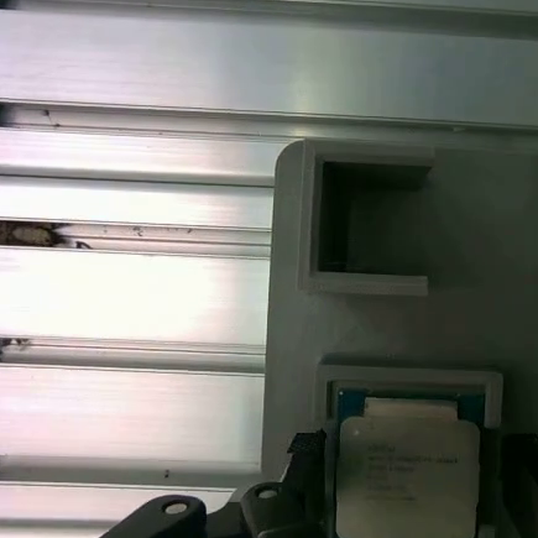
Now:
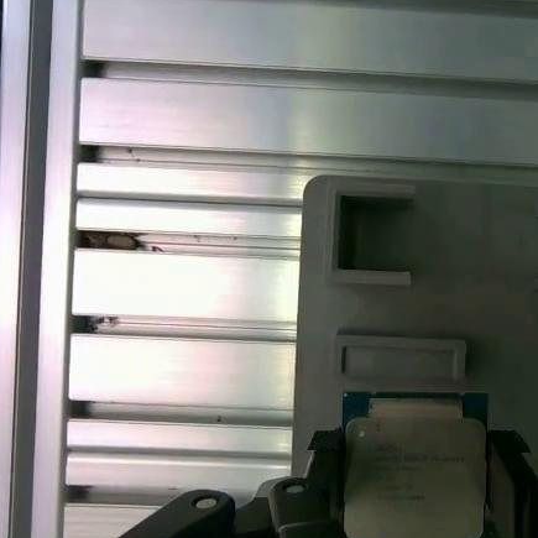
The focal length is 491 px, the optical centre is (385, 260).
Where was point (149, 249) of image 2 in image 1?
[72, 245]
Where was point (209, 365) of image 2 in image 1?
[152, 402]
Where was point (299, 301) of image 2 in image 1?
[269, 315]
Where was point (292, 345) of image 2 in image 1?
[261, 378]
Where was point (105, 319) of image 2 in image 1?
[13, 341]
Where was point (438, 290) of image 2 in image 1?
[464, 301]
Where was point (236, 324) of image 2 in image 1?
[189, 347]
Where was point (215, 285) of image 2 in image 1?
[160, 293]
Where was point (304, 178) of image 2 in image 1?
[280, 147]
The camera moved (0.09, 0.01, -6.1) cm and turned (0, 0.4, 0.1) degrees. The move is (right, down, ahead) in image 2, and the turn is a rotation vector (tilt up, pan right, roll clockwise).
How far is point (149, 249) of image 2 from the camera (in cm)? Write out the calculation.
Match in image 1: (72, 245)
Lens distortion: small
Without the rotation = (72, 245) rotated by (0, -0.4, -0.1) degrees = (67, 245)
Shift in x = 67 - 149 = -82 px
Pixels from centre = 67 - 385 = -318 px
Depth = (focal length * move right - pixels from centre * move ahead) / shift = (491 * 0.09 - (-318) * (-6.1)) / (-82) = (44.19 - 1939.8) / (-82) = -1895.61 / (-82) = 23.1 cm
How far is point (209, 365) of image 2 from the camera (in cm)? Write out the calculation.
Match in image 1: (152, 402)
Lens distortion: small
Without the rotation = (152, 402) rotated by (0, -0.4, -0.1) degrees = (148, 403)
Shift in x = 148 - 209 = -61 px
Pixels from centre = 148 - 385 = -237 px
Depth = (focal length * move right - pixels from centre * move ahead) / shift = (491 * 0.09 - (-237) * (-6.1)) / (-61) = (44.19 - 1445.7) / (-61) = -1401.51 / (-61) = 23.0 cm
